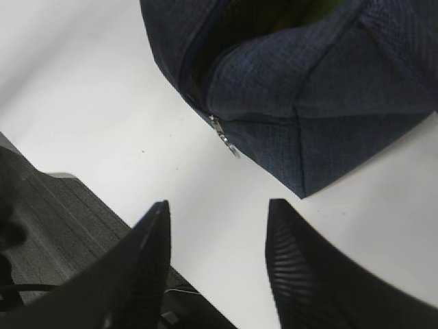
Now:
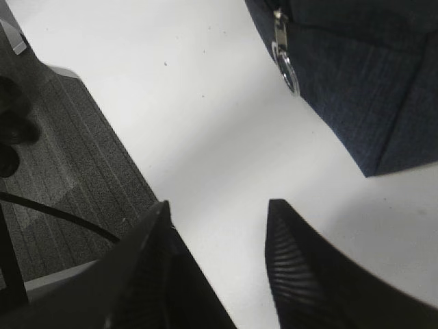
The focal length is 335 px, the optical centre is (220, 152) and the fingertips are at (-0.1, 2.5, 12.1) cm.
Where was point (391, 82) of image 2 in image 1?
[288, 141]
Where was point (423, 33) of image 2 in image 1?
[293, 114]
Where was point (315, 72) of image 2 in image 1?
[247, 141]
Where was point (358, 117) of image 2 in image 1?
[279, 163]
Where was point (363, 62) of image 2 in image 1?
[268, 134]
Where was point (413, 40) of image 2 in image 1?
[290, 119]
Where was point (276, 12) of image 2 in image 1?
[211, 117]
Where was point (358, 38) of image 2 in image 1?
[261, 122]
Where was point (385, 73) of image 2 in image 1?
[282, 137]
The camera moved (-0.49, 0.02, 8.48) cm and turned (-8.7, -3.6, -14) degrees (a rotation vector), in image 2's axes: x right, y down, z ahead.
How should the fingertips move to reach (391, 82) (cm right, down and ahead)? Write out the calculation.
In image 1: (288, 141)
Lens distortion: small
With the camera's turn undone = (288, 141) rotated by (8.7, 3.6, 14) degrees = (318, 109)
Shift in x = 318 - 391 = -73 px
Pixels from centre = 318 - 220 = 98 px
Depth = (focal length × move right - pixels from centre × move ahead) / shift = (335 × (-0.49) - 98 × 8.48) / (-73) = (-164.15 - 831.04) / (-73) = -995.19 / (-73) = 13.6 cm
Right of the camera = (x - centre x) × depth / focal length = (391 - 220) × 13.6 / 335 = 6.9 cm
Down from the camera = (y - centre y) × depth / focal length = (82 - 152) × 13.6 / 335 = -2.8 cm
From the fingertips = (right, down, depth) - fingertips = (6.9, -2.8, 13.6) - (-0.1, 2.5, 12.1) = (7.0, -5.3, 1.5) cm
Between the fingers? no
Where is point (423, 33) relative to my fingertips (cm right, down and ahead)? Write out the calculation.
In image 1: (293, 114)
Lens distortion: small
With the camera's turn undone = (293, 114) rotated by (8.7, 3.6, 14) degrees = (331, 83)
Shift in x = 331 - 423 = -92 px
Pixels from centre = 331 - 220 = 111 px
Depth = (focal length × move right - pixels from centre × move ahead) / shift = (335 × (-0.49) - 111 × 8.48) / (-92) = (-164.15 - 941.28) / (-92) = -1105.43 / (-92) = 12.0 cm
Right of the camera = (x - centre x) × depth / focal length = (423 - 220) × 12.0 / 335 = 7.3 cm
Down from the camera = (y - centre y) × depth / focal length = (33 - 152) × 12.0 / 335 = -4.3 cm
From the fingertips = (right, down, depth) - fingertips = (7.3, -4.3, 12.0) - (-0.1, 2.5, 12.1) = (7.4, -6.8, -0.1) cm
Between the fingers? no
